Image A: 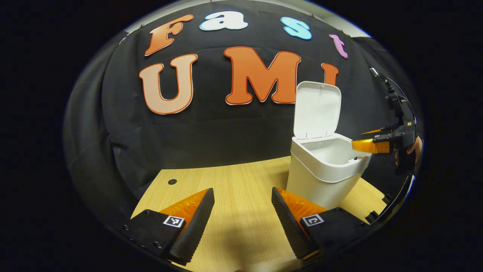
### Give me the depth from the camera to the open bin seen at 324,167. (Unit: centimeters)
approximately 19.3 cm

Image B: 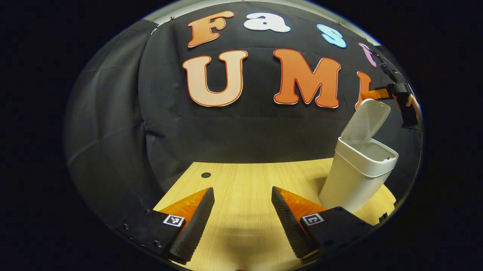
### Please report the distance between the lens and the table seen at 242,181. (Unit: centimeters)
approximately 55.2 cm

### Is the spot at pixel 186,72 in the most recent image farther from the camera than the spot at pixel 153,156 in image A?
no

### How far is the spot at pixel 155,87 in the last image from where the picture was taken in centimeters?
approximately 40.2 cm

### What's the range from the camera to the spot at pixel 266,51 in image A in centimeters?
approximately 39.4 cm

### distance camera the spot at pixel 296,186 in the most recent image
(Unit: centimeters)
approximately 48.2 cm

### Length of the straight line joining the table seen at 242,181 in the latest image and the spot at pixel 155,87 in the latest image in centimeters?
approximately 65.0 cm

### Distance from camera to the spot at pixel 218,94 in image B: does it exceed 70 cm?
no

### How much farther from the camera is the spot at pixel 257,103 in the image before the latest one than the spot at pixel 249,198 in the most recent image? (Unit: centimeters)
8.7 cm

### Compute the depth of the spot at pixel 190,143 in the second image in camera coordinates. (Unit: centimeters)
approximately 64.7 cm

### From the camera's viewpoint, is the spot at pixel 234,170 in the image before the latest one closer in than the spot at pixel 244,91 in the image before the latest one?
no

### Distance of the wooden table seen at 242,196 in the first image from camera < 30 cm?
no

